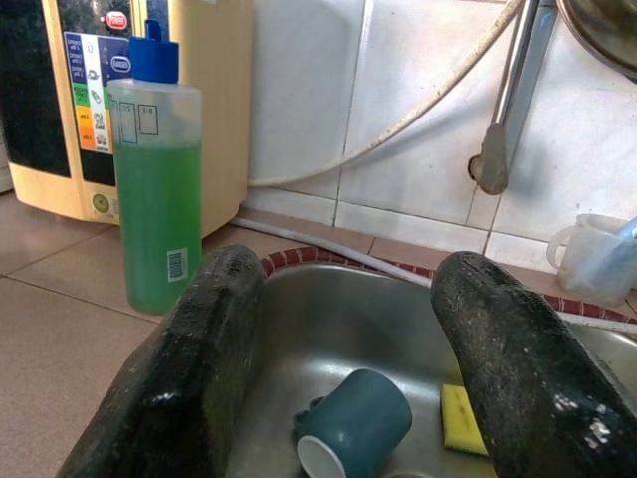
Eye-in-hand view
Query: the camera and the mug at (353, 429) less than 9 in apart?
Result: no
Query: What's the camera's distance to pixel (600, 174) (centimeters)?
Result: Pixel (600, 174) sits about 43 cm away.
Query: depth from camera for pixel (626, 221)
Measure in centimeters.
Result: Approximately 42 cm.
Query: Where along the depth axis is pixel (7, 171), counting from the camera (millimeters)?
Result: It's about 490 mm away.
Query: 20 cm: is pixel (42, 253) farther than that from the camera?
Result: yes
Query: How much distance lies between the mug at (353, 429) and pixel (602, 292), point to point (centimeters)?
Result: I'd say 29 cm.
